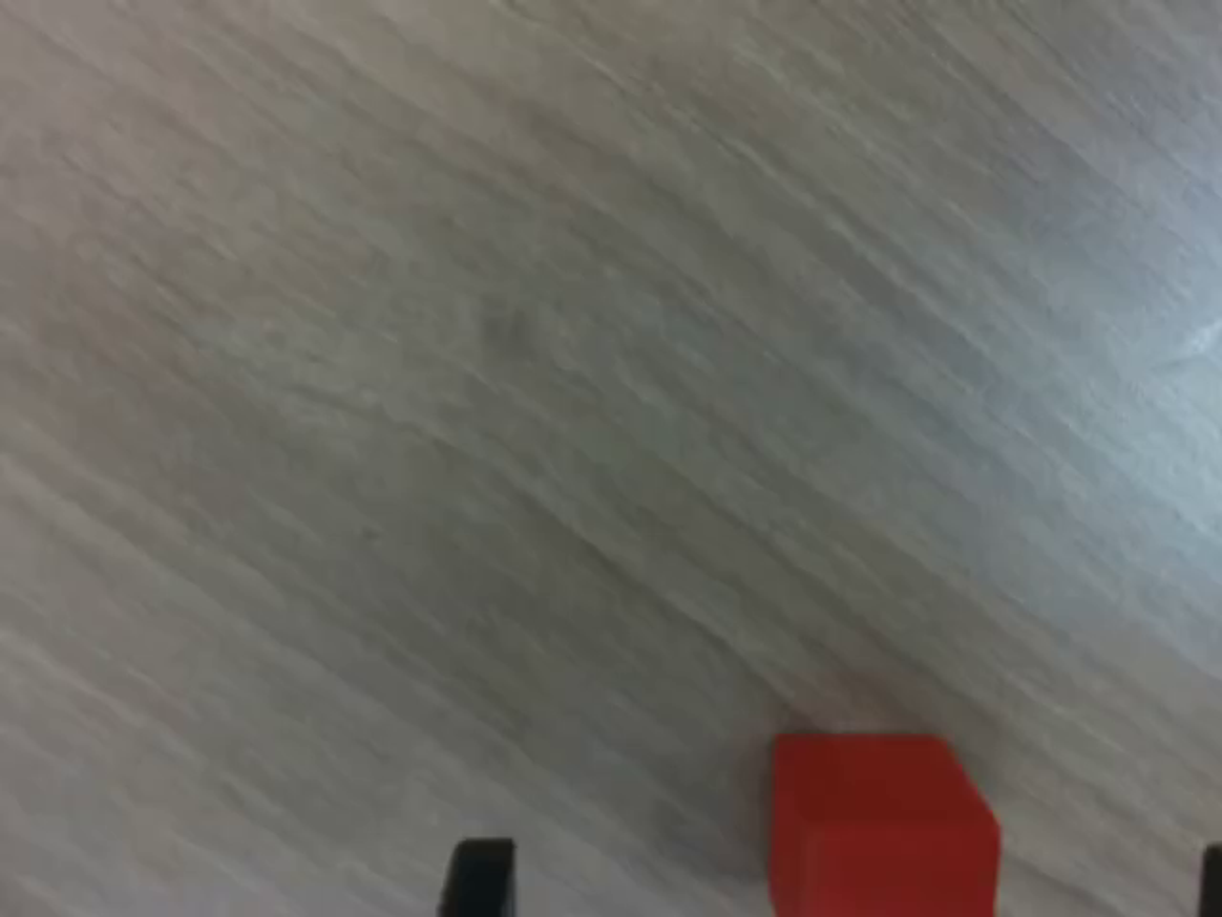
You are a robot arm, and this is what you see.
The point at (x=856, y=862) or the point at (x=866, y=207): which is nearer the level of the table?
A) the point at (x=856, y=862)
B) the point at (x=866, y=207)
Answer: B)
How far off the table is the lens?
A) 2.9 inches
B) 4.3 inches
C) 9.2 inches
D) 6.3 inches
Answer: D)
